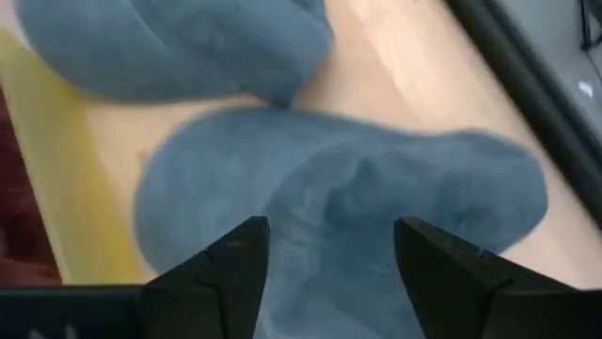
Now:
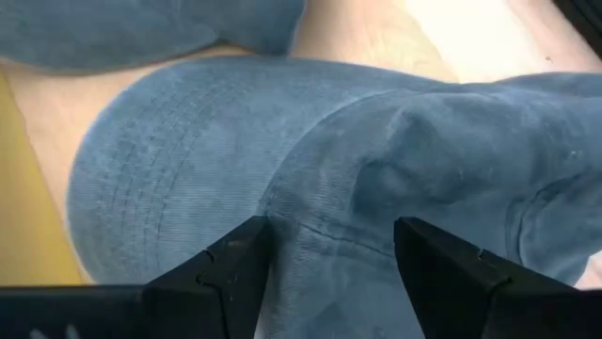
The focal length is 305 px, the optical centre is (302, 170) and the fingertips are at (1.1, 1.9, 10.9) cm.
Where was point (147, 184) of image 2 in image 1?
[186, 198]
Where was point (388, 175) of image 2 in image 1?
[348, 199]
